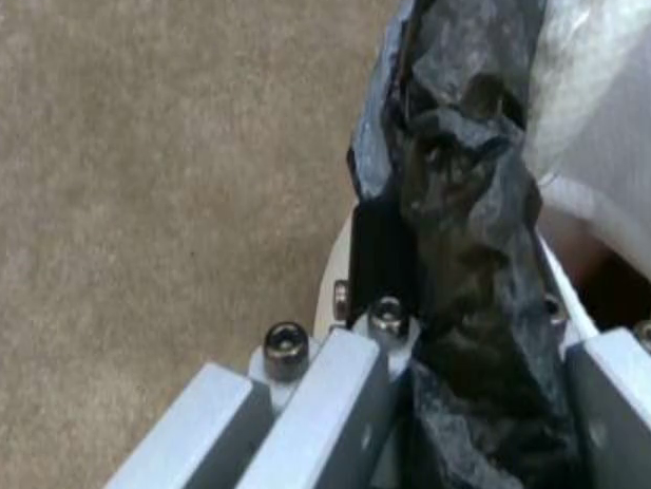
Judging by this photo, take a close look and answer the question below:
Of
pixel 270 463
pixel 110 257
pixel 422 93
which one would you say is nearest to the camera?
pixel 270 463

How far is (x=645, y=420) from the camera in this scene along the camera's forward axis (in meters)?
0.066

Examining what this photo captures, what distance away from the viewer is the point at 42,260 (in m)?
0.380

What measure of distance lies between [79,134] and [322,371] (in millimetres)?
379

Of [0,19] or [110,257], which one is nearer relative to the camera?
[110,257]

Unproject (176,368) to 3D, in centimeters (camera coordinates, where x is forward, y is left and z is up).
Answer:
(36.6, 9.8, -6.2)

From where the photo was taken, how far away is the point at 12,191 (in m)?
0.392

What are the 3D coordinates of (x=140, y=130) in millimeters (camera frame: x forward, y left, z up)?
(410, 140, 66)

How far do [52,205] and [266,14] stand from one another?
0.655 ft

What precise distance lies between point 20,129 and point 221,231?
0.161 meters

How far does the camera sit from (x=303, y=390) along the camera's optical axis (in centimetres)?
8.0

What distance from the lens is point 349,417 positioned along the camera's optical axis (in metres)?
0.077

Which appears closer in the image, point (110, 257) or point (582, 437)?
point (582, 437)

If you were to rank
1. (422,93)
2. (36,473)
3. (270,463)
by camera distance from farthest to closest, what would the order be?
(36,473)
(422,93)
(270,463)

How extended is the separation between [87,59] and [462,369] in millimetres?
415

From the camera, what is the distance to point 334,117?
42.3 centimetres

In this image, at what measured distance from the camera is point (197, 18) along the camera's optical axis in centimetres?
43.9

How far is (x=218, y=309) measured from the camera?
378mm

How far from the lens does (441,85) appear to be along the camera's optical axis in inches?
4.10

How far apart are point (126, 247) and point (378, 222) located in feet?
1.027

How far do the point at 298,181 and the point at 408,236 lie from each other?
30.5 cm

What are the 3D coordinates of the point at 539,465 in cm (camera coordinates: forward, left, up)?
(8.3, -3.5, -2.7)

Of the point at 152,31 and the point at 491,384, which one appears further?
the point at 152,31
